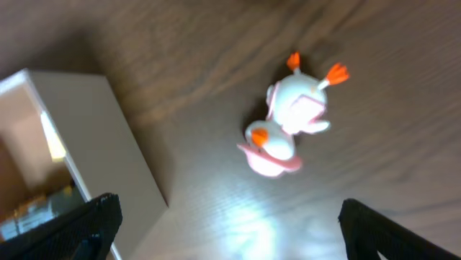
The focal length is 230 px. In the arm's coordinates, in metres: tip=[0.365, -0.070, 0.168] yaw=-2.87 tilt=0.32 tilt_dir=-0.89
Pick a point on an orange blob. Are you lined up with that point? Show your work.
Orange blob: pixel (260, 134)
Spot straight below the gripper: (247, 147)
Offset right in the picture ≈ 0.012 m
Offset up in the picture ≈ 0.012 m
Picture right, in the arm's axes = (cos(yaw), sin(yaw)) = (cos(-2.87), sin(-2.87)) = (-0.963, -0.268)
Picture up, in the arm's axes = (-sin(yaw), cos(yaw)) = (0.268, -0.963)
Move = offset right · picture right + offset up · picture up = 0.012 · (-0.963, -0.268) + 0.012 · (0.268, -0.963) = (-0.008, -0.015) m
Target = tip + move = (0.365, -0.070) + (-0.008, -0.015) = (0.357, -0.085) m
Length of the move = √((-0.008)² + (-0.015)²) = 0.017 m
Lined up (within 0.02 m)? 0.017 < 0.02, so yes
